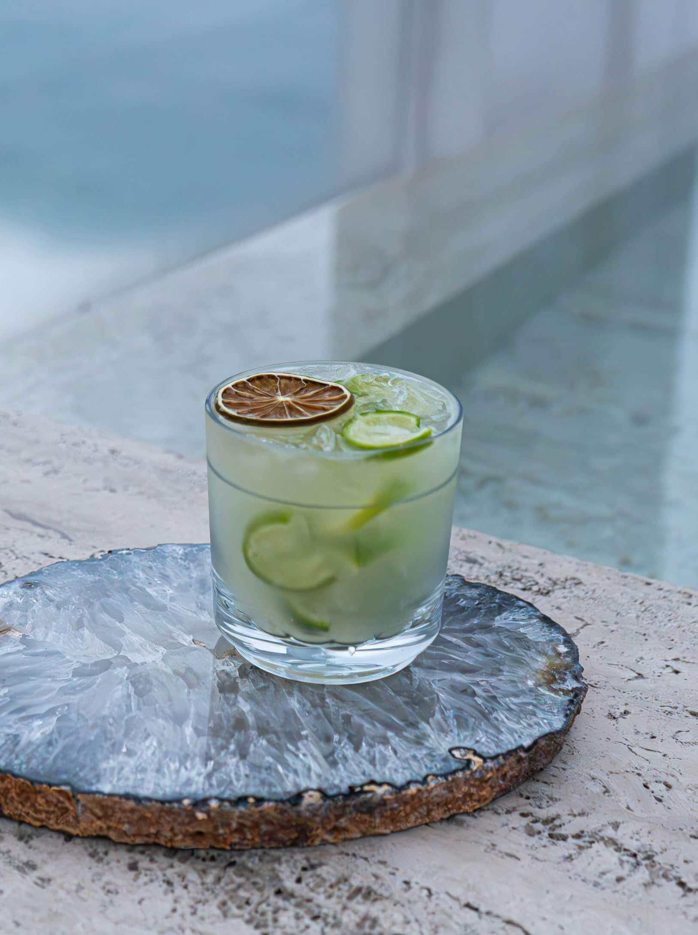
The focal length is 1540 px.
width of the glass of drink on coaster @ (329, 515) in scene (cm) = 7.9
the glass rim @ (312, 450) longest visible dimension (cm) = 8.4
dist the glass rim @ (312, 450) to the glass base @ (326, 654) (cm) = 7.3
